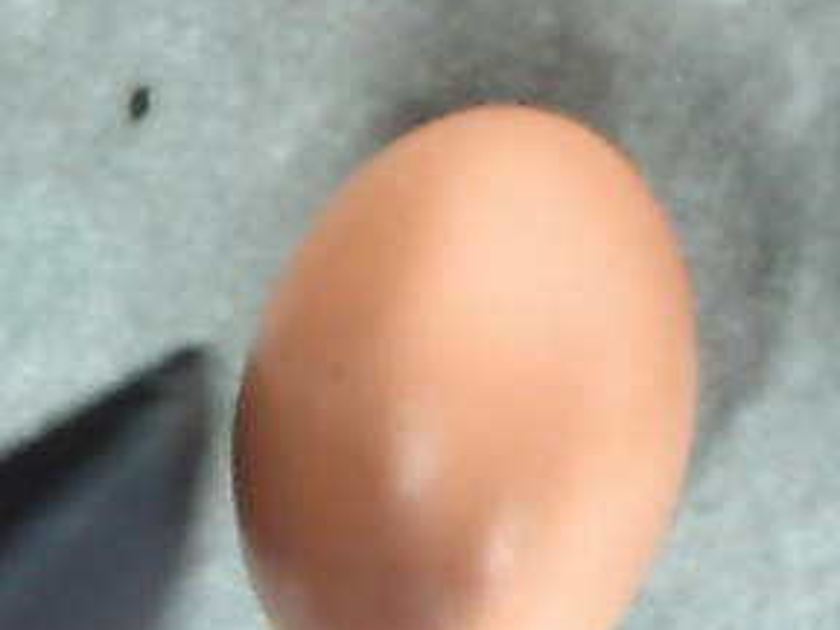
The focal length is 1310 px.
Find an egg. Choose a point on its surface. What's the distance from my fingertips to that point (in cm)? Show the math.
Where the fingertips would meet: pixel (582, 378), depth: about 13.4 cm
Egg: pixel (465, 406), depth: about 11.4 cm
Forward = object depth - fingertip depth = 11.4 - 13.4 = -2.0 cm
Right of the fingertips: about -1.0 cm
Down from the fingertips: about -0.1 cm
Distance = sqrt(forward^2 + right^2 + down^2) = sqrt((-2.0)^2 + (-1.0)^2 + (-0.1)^2) = 2.2 cm
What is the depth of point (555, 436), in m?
0.115
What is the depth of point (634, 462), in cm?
11.8
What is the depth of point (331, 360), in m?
0.116
